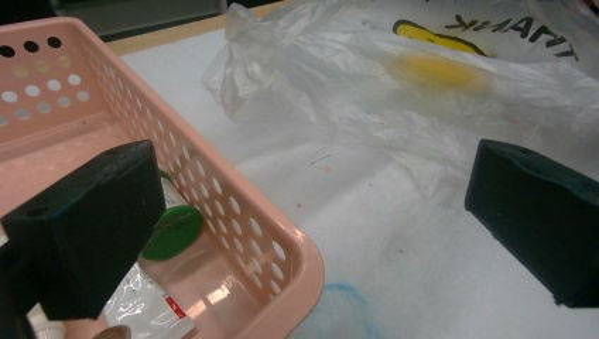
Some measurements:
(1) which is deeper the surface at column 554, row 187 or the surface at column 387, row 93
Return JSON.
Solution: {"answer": "surface at column 387, row 93"}
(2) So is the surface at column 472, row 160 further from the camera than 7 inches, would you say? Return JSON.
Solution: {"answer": true}
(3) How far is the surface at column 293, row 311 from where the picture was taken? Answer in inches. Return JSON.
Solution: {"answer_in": 3.6}
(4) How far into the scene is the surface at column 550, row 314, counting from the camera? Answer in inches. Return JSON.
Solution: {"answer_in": 6.9}
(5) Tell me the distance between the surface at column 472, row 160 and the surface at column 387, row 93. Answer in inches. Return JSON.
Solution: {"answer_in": 4.4}
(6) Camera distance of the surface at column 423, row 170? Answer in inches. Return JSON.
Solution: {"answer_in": 10.0}
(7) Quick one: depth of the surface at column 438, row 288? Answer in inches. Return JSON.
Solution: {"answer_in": 7.2}
